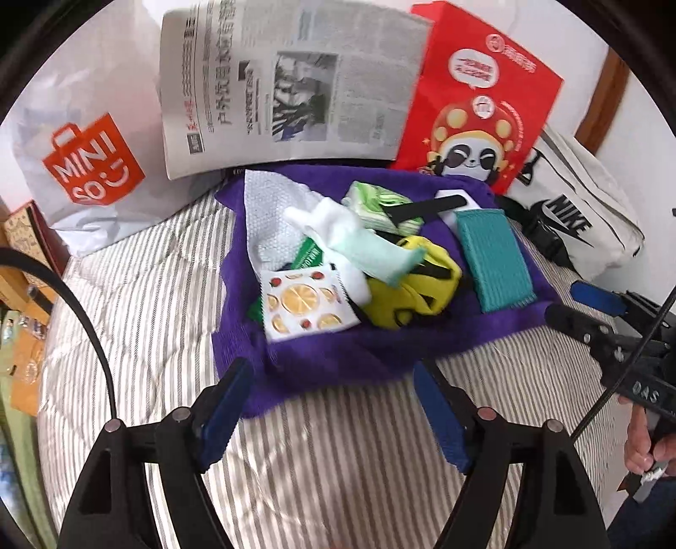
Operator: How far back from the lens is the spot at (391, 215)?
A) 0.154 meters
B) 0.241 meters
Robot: B) 0.241 meters
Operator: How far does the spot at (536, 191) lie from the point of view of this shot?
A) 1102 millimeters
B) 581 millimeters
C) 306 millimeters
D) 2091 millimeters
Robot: C) 306 millimeters
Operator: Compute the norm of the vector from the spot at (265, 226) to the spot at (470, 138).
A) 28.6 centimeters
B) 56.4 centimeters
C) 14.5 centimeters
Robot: A) 28.6 centimeters
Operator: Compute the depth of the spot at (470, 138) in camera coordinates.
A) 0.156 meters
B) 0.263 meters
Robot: B) 0.263 meters
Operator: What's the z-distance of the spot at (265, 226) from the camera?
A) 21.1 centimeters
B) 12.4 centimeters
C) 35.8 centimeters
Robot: A) 21.1 centimeters
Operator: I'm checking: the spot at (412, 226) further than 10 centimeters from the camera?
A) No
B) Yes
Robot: B) Yes
